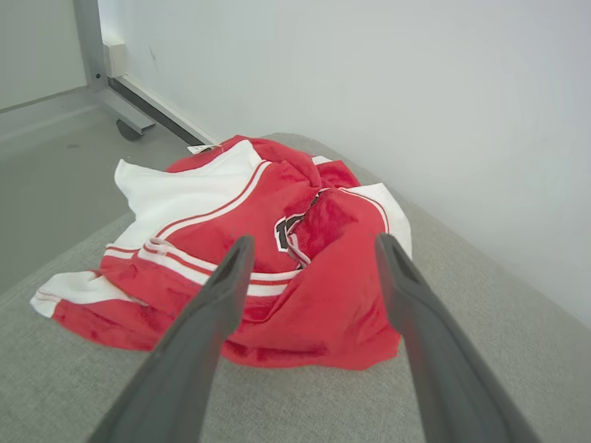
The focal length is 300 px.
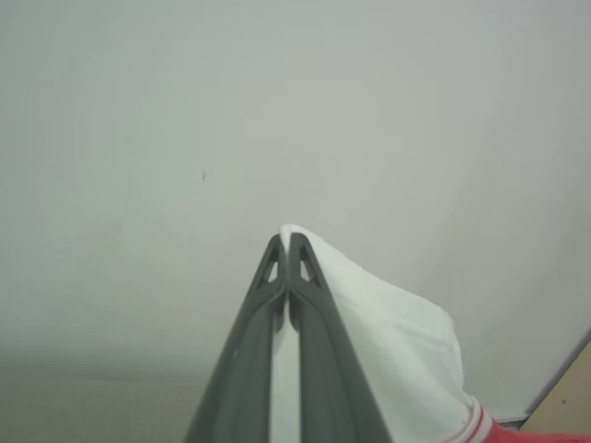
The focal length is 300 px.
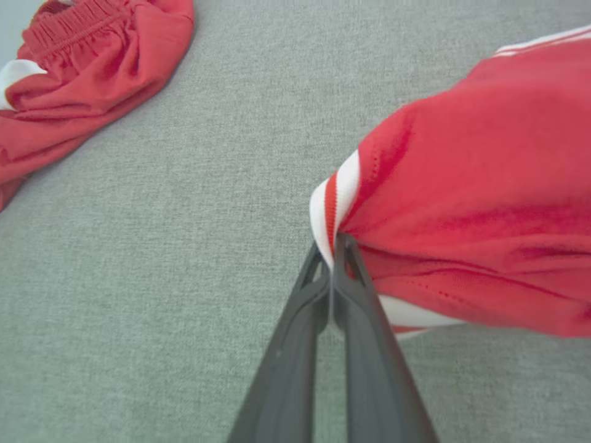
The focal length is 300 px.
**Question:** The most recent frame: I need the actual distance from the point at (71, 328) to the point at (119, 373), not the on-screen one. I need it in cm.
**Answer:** 3.8 cm.

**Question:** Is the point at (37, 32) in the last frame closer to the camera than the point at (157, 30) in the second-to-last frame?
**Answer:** Yes.

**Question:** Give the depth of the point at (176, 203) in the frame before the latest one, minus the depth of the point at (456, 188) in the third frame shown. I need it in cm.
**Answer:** 33.7 cm.

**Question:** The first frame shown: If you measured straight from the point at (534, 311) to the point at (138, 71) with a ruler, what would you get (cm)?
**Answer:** 96.6 cm.

